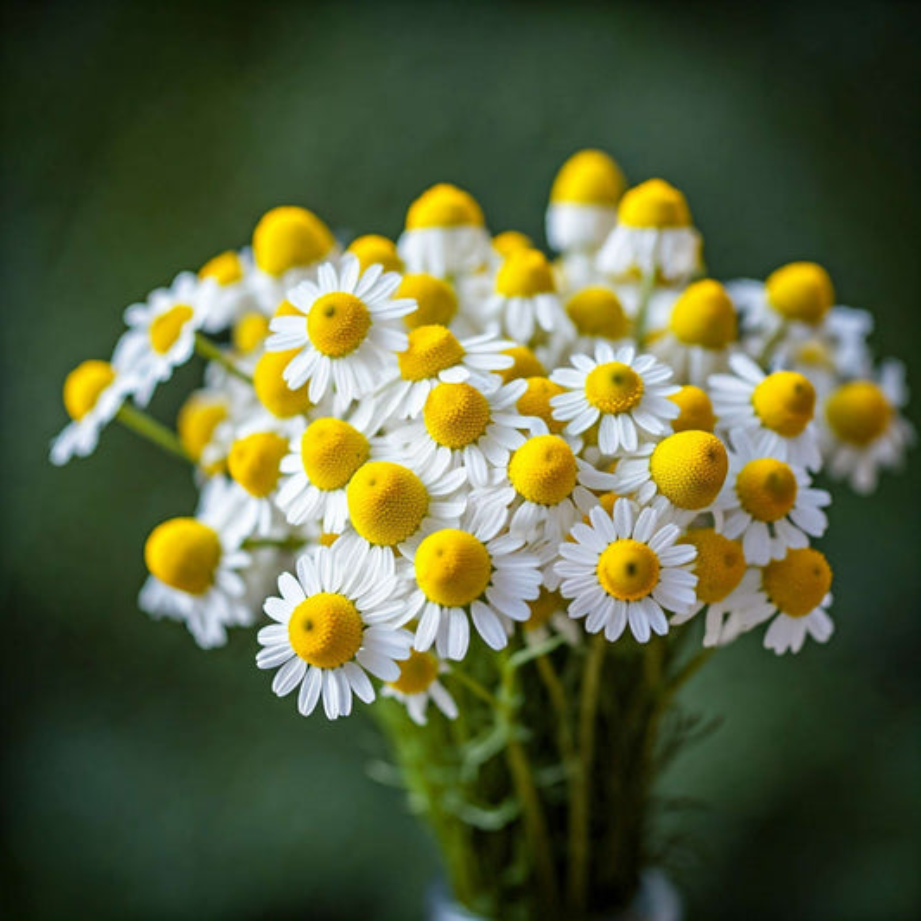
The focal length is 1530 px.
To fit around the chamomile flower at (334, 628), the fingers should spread 1 inch.
